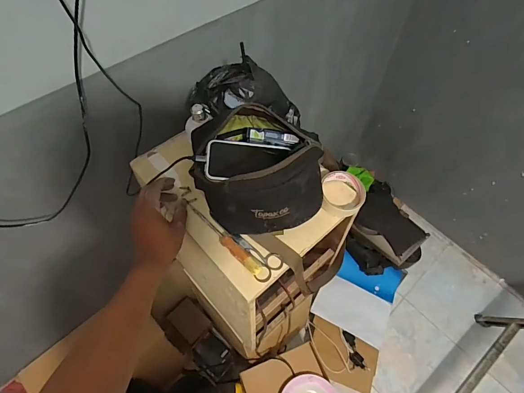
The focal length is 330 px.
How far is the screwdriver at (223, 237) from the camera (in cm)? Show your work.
Edge pixels: (188, 205), (260, 271)
True size across the view ≈ 16.4 cm
Size in the image = sqrt((260 - 188)^2 + (271 - 205)^2) = 98 px
Depth = focal length * true size / size in the image = 330 * 16.4 / 98 = 55.2 cm
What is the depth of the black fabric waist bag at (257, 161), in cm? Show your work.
Edge pixels: (189, 170), (320, 170)
True size across the view ≈ 21.8 cm
Size in the image = 320 - 189 = 131 px
Depth = focal length * true size / size in the image = 330 * 21.8 / 131 = 54.9 cm
